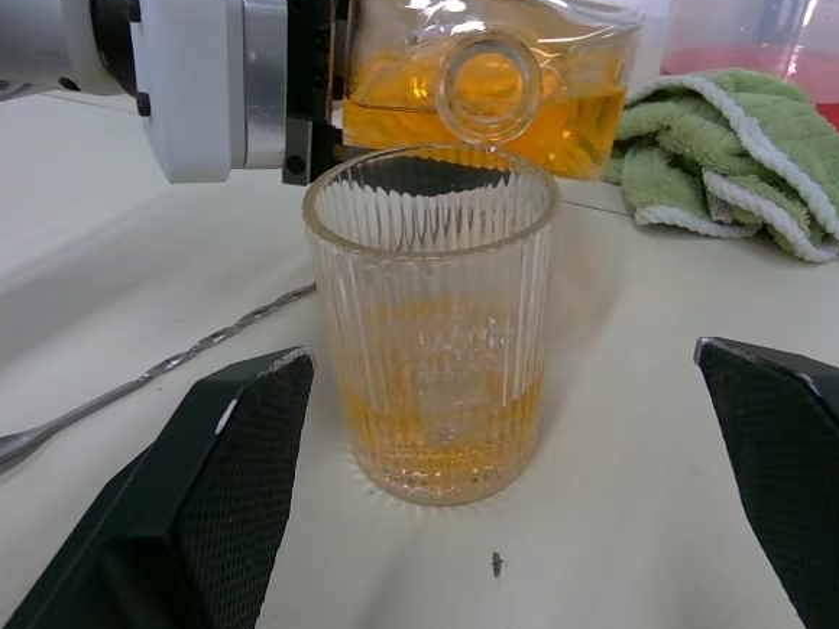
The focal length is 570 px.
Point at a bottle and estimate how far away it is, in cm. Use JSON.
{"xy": [482, 64], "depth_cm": 15.5}
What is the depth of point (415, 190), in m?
0.166
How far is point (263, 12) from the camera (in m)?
0.144
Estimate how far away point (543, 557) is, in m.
0.164
